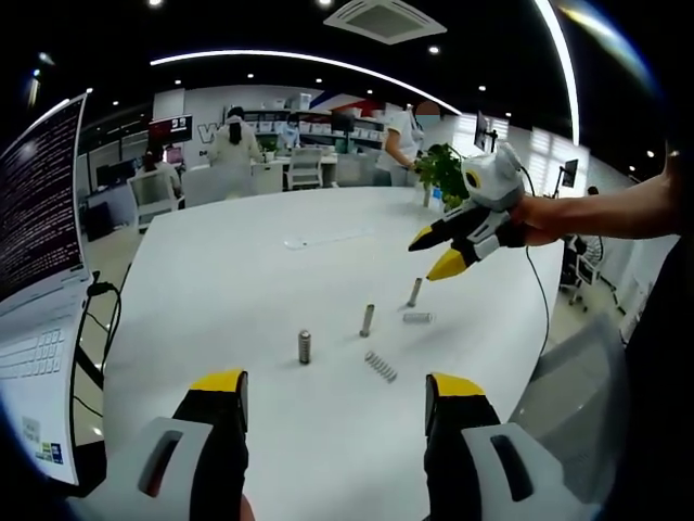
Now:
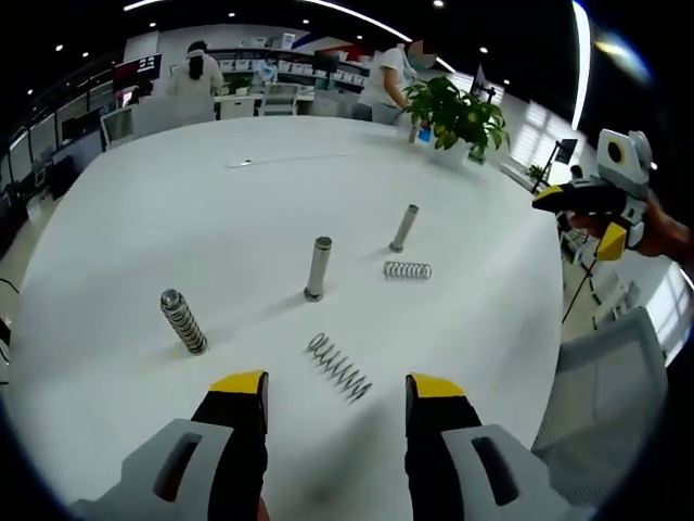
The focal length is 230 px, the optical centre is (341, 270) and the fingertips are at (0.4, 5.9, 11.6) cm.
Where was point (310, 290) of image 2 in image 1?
[363, 331]
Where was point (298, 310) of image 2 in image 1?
[357, 342]
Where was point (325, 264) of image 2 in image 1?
[371, 317]
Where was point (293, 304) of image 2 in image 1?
[353, 339]
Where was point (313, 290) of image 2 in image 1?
[364, 331]
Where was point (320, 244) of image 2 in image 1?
[369, 308]
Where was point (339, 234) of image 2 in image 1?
[376, 299]
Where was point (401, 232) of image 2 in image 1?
[413, 294]
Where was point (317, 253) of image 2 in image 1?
[367, 313]
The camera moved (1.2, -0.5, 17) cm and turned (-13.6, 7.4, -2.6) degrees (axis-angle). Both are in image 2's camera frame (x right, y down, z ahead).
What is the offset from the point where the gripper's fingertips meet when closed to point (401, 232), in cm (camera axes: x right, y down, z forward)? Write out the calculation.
In image 1: (413, 294)
Lens distortion: too large to triangulate
Estimated depth ~ 24.7 cm
Right of the camera ~ 6.7 cm
Down from the camera ~ -4.2 cm
From the fingertips = (right, down, depth) - fingertips = (6.7, -4.2, 24.7) - (0.4, 5.9, 11.6) = (6.3, -10.1, 13.1) cm
Would closing now pinch that exact spot? no
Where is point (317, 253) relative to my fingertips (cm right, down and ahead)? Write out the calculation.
In image 1: (367, 313)
Lens distortion: too large to triangulate
Estimated depth ~ 15.6 cm
Right of the camera = (x - centre x) * depth / focal length = (317 - 341) * 15.6 / 230 = -1.6 cm
Down from the camera = (y - centre y) * depth / focal length = (253 - 270) * 15.6 / 230 = -1.2 cm
From the fingertips = (right, down, depth) - fingertips = (-1.6, -1.2, 15.6) - (0.4, 5.9, 11.6) = (-2.0, -7.1, 4.0) cm
Would closing now pinch that exact spot? no
